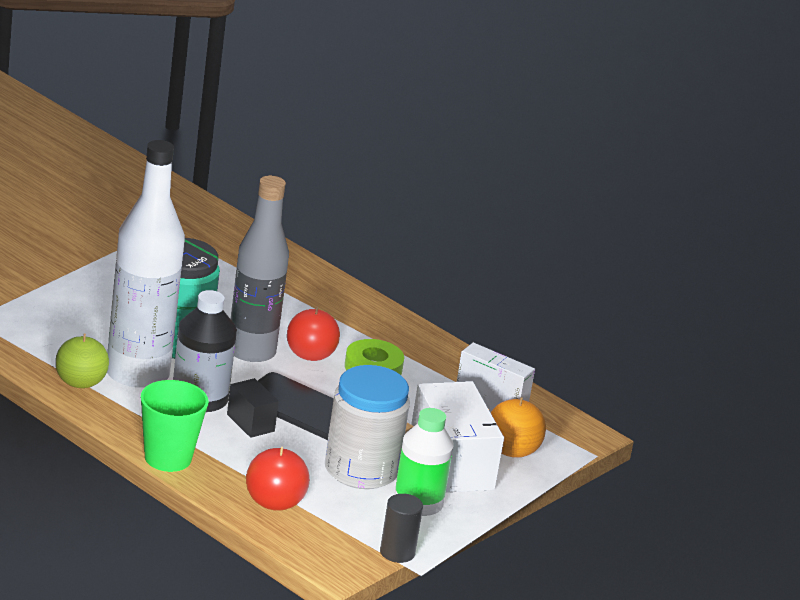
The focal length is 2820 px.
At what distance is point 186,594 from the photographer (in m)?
4.274

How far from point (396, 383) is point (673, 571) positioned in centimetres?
144.7

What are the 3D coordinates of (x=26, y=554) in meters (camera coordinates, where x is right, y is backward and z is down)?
(-0.571, -4.306, 0.389)

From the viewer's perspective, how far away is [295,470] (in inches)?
121.80

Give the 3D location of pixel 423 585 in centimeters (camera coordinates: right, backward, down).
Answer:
(3.6, -437.4, 44.3)

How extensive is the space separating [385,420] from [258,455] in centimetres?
14.7

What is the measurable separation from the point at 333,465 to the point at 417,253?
210.9 cm

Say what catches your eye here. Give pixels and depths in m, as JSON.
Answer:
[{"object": "bottle", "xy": [261, 277], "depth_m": 3.322}]

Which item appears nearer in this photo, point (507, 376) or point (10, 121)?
point (507, 376)

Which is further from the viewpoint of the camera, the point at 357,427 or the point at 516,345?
the point at 516,345

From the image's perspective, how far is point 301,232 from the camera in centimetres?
527.7

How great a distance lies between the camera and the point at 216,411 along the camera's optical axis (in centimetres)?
327.9

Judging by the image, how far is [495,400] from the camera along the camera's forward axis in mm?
3319

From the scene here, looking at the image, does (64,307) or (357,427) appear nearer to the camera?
(357,427)

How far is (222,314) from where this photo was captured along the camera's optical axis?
3.239 metres

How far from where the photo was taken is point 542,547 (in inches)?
177.32

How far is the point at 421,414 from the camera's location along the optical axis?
10.222 feet

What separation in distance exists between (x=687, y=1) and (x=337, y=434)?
3.458 m
